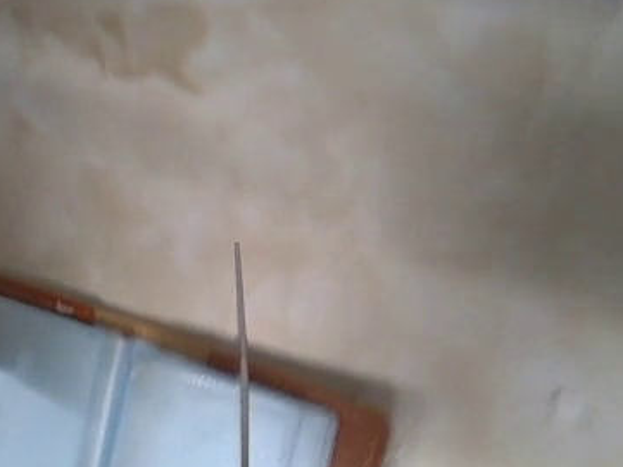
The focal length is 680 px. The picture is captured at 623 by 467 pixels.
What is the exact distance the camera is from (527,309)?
17.9 centimetres

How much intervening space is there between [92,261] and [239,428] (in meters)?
0.075

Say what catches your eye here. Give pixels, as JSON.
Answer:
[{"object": "credit cards", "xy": [244, 385]}]

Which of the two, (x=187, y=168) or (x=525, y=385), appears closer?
(x=525, y=385)

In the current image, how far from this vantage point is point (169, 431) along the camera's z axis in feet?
0.644

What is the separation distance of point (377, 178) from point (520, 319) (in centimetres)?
5.3

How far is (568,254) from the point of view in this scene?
17.7 centimetres

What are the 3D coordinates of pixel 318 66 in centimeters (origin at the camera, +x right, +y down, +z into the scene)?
(0.1, -4.7, 19.7)

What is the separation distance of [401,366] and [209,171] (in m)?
0.081

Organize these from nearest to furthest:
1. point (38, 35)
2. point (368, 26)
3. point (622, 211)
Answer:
point (622, 211) < point (368, 26) < point (38, 35)

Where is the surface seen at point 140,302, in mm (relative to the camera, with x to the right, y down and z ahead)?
(-55, 22, 212)

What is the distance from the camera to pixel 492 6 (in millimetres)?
184

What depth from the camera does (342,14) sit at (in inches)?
7.71

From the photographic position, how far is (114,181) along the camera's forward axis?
21.6cm

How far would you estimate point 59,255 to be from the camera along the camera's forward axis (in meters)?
0.222

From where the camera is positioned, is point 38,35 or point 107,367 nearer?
point 107,367

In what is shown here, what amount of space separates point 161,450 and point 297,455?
4.1cm

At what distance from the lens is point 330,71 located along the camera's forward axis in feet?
0.644
